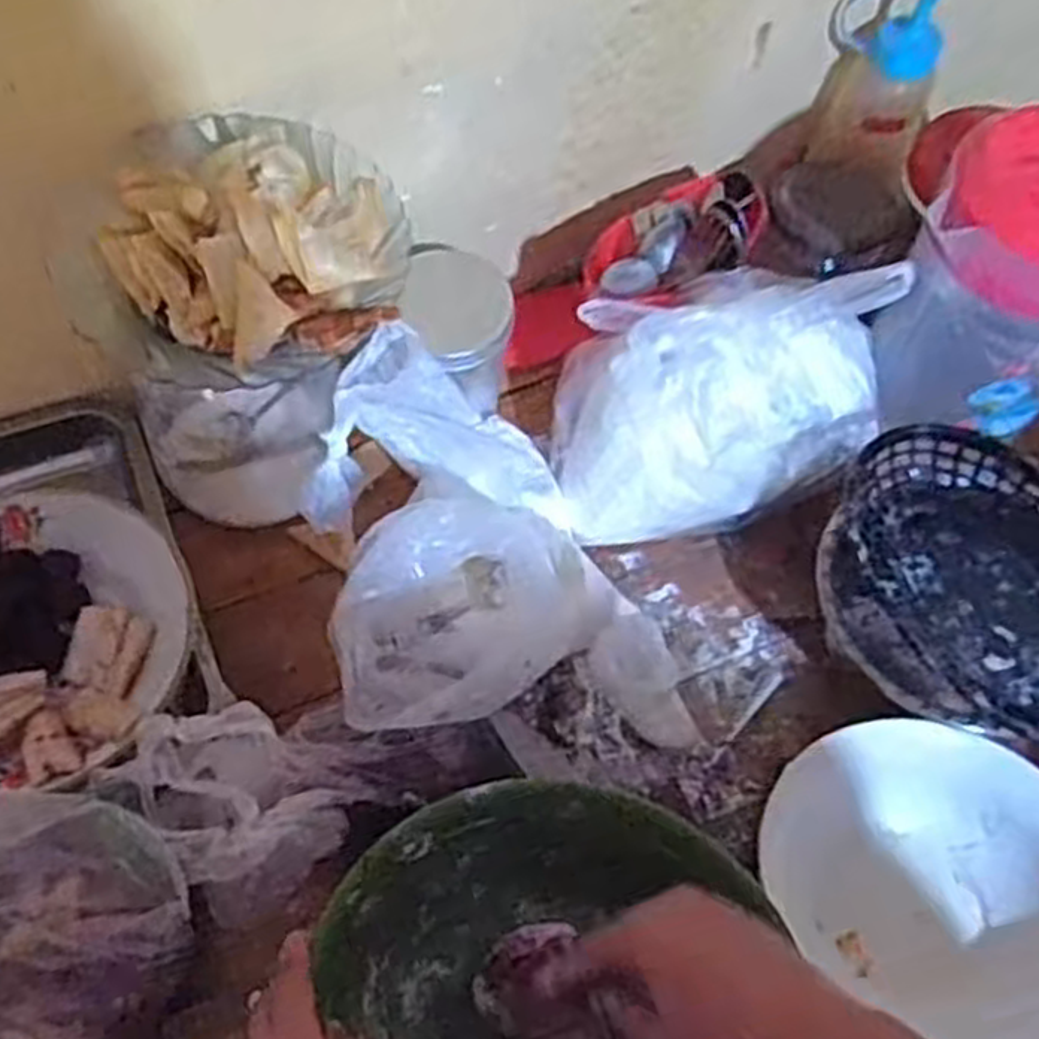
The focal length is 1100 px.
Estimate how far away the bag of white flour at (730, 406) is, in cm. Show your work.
Opposite edges: (576, 534), (910, 268)
Actual size ≈ 27.3 cm
Size in the image = √((910 - 576)² + (534 - 268)²) = 427 px
Distance from the camera = focal length · actual size / size in the image = 1100 · 27.3 / 427 = 70.3 cm
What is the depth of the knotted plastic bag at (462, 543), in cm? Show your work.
Opposite edges: (402, 323), (402, 730)
Actual size ≈ 25.4 cm
Size in the image = 730 - 323 = 407 px
Distance from the camera = focal length · actual size / size in the image = 1100 · 25.4 / 407 = 68.6 cm
